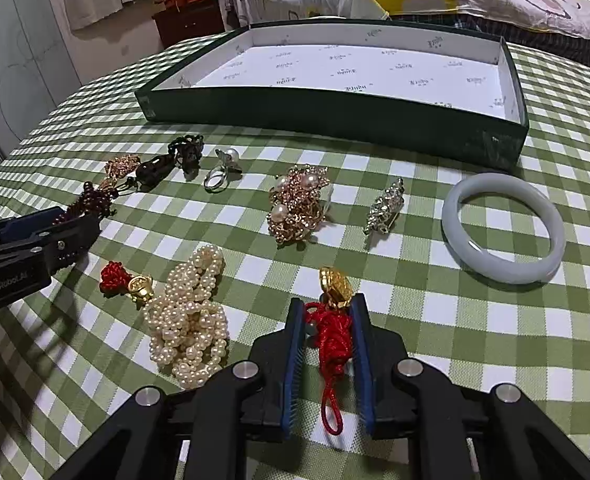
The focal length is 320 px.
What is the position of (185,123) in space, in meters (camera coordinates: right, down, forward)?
(-0.100, -0.103, 0.264)

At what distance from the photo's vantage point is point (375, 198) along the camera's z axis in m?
0.165

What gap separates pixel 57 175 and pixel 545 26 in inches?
41.66

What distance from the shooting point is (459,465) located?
1.69 inches

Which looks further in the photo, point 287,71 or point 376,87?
point 287,71

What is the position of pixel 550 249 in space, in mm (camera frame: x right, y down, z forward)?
(125, 6, 122)

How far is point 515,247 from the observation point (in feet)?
0.423

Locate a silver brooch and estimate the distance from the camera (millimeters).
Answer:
(385,205), 152 millimeters

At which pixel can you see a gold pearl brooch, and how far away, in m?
[299, 205], 0.154 m

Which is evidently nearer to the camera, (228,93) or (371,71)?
(228,93)

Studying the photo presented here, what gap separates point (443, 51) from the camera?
0.928ft

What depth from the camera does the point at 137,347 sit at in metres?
0.133

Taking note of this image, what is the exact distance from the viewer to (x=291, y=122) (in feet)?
0.700

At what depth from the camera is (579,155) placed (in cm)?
15.9

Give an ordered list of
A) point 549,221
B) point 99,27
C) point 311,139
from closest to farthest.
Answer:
point 549,221 < point 311,139 < point 99,27

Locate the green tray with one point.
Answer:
(336,115)

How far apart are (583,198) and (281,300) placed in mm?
187

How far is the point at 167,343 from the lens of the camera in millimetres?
119

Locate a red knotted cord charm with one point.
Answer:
[333,334]

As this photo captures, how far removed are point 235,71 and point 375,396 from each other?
0.352 m

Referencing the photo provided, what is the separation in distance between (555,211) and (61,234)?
0.274 metres

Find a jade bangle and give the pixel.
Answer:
(503, 228)

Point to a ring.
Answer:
(220, 173)
